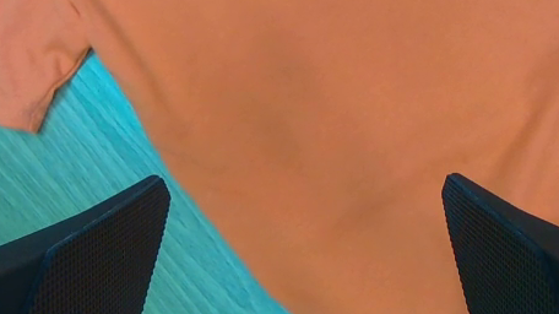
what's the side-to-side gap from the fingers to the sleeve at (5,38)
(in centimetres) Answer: 18.9 cm left
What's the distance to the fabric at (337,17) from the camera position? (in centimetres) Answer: about 28.6 cm
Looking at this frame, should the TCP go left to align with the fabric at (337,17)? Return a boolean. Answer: false
